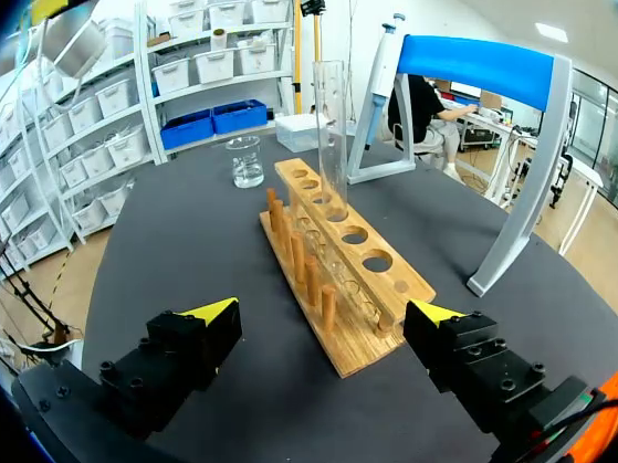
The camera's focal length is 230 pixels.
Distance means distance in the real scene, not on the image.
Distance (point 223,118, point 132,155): 2.5 feet
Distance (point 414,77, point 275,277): 5.8 feet
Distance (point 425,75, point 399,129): 5.0 feet
